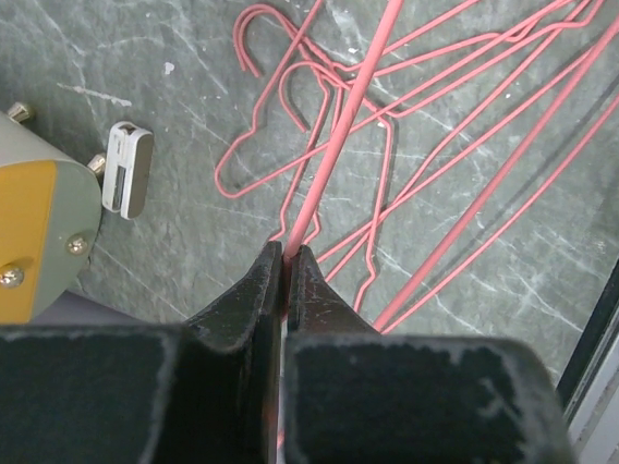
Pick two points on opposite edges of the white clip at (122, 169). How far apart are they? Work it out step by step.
True size ≈ 4.4 cm
Endpoints: (106, 167), (148, 173)
Size in the image = √((148 - 106)² + (173 - 167)²) = 42 px
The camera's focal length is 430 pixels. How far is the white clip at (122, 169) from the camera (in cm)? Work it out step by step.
Distance = focal length · true size / size in the image = 430 · 4.4 / 42 = 45.0 cm
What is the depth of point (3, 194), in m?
0.356
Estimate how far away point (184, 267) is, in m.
0.503
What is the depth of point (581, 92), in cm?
31.4
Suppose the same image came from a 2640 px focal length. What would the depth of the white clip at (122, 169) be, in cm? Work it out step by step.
Distance = focal length · true size / size in the image = 2640 · 4.4 / 42 = 276.6 cm
